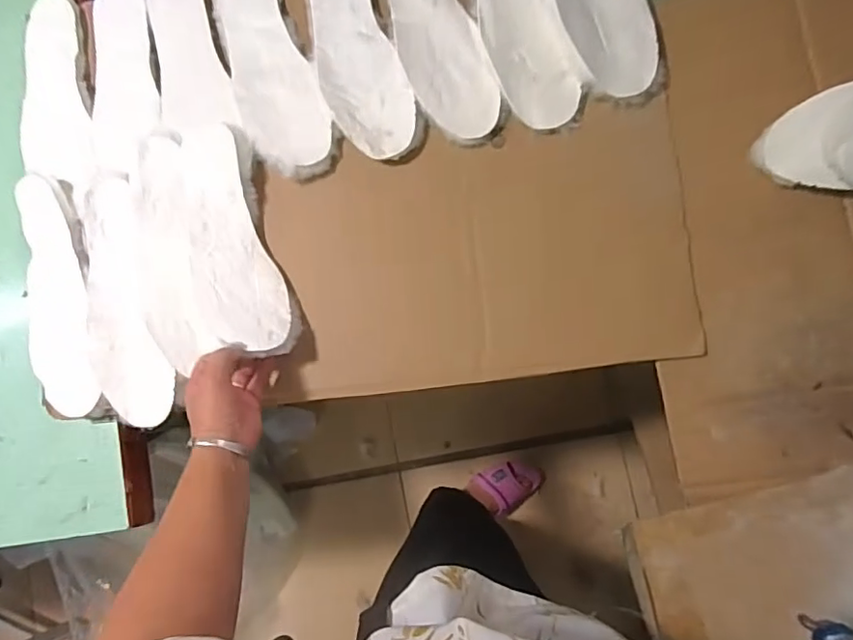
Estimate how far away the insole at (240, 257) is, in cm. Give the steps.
Endpoints: (188, 133), (264, 356)
Actual size ≈ 24.8 cm
Size in the image = √((264 - 188)² + (356 - 133)²) = 236 px
Focal length ≈ 570 px
Depth = focal length × actual size / size in the image = 570 × 24.8 / 236 = 59.9 cm
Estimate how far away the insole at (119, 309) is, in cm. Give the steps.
Endpoints: (93, 182), (155, 428)
Actual size ≈ 27.8 cm
Size in the image = √((155 - 93)² + (428 - 182)²) = 254 px
Depth = focal length × actual size / size in the image = 570 × 27.8 / 254 = 62.4 cm
